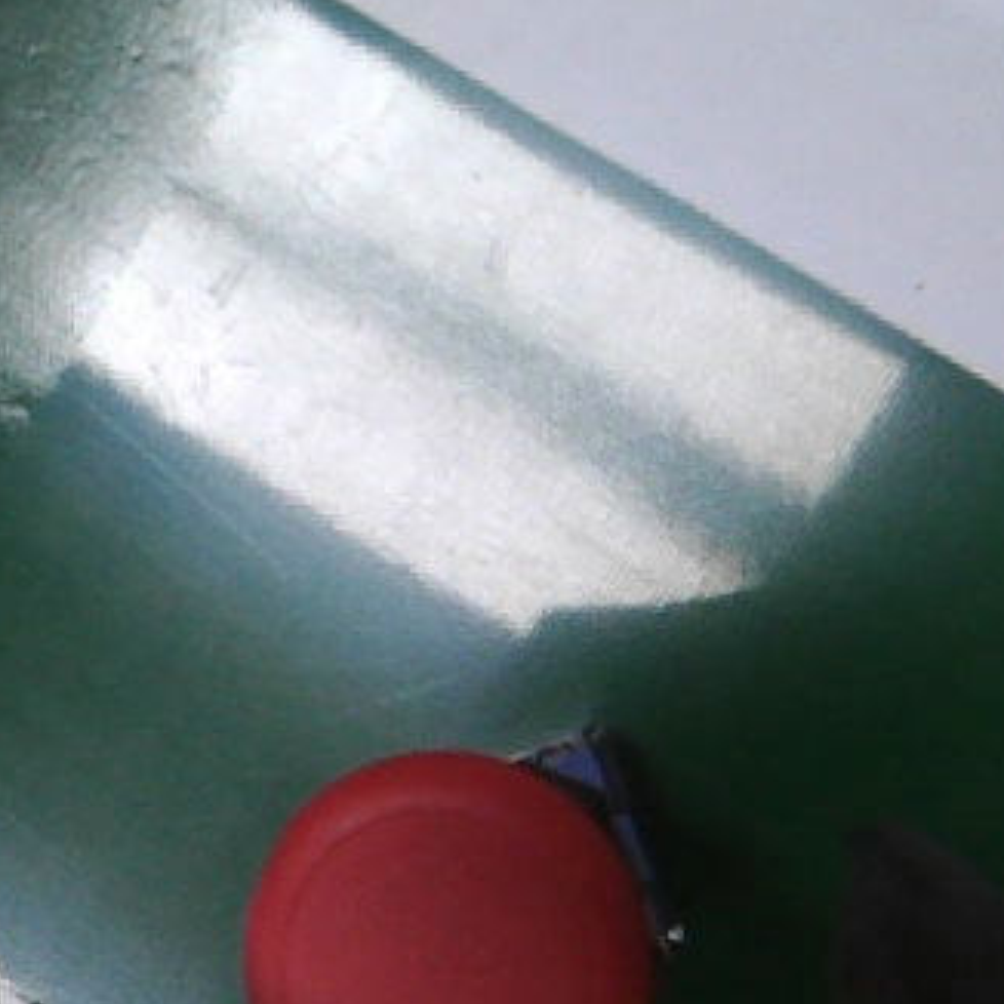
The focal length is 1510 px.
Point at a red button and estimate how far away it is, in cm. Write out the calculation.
Pixel: (448, 940)
Edges: (247, 968), (651, 968)
Size in the image = 651 - 247 = 404 px
True size ≈ 3.5 cm
Depth = focal length × true size / size in the image = 1510 × 3.5 / 404 = 13.1 cm
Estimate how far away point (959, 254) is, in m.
0.27
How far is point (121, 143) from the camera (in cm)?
22.9
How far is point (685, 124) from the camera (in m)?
0.28
